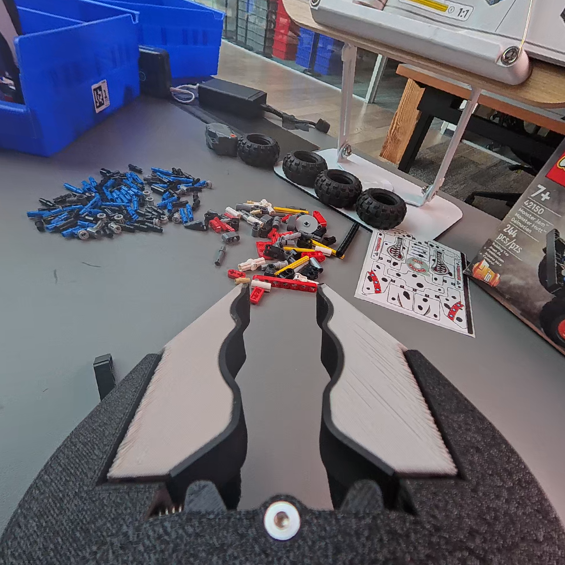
Of the spot at pixel x=6, y=4 and the spot at pixel x=80, y=4, which one is farther from the camera?
the spot at pixel x=80, y=4
Of the spot at pixel x=557, y=445 and the spot at pixel x=549, y=559, which one is farther from the camera?
the spot at pixel x=557, y=445
Of the spot at pixel x=90, y=136 and the spot at pixel x=166, y=459, which one is farther from the camera?
the spot at pixel x=90, y=136
Depth estimate for the spot at pixel x=500, y=195, please.
2093 millimeters
How far is the spot at pixel x=549, y=559 to the spot at pixel x=90, y=136?
521 millimeters
